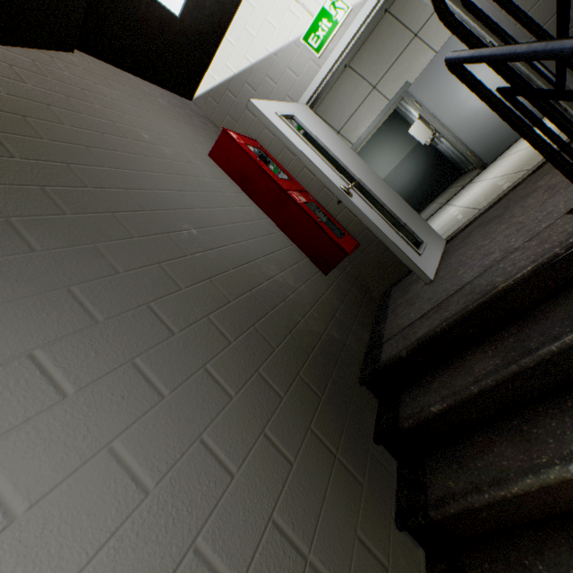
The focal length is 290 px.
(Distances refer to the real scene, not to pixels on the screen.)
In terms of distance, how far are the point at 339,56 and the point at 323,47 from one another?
7.6 inches

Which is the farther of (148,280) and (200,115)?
(200,115)

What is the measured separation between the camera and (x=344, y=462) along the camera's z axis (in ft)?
4.09

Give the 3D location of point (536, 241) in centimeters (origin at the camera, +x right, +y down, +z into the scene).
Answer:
(124, -22, 142)

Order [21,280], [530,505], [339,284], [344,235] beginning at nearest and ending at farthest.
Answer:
[21,280] < [530,505] < [339,284] < [344,235]

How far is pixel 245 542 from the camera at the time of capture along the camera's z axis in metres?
0.81

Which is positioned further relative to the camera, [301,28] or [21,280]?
[301,28]

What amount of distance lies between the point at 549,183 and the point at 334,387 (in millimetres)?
2016

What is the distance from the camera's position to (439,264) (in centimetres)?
246

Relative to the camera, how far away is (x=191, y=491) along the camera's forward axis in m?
0.81

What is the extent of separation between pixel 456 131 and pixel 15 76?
19.9 feet

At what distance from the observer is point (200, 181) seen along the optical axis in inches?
87.3

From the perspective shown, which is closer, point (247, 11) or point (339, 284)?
point (339, 284)

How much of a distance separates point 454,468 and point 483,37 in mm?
3301

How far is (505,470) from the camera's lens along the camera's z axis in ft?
3.37

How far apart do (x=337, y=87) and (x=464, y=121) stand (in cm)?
251

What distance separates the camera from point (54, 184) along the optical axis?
123 cm

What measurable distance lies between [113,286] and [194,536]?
847mm

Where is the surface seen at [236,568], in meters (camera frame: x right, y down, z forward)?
(-0.13, 0.75, 0.76)

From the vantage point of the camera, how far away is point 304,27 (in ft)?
9.62

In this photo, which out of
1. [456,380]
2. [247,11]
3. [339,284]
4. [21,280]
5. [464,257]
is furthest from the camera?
[247,11]

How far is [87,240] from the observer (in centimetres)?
115

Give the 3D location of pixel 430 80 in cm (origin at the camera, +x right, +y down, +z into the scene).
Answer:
(256, -368, 511)
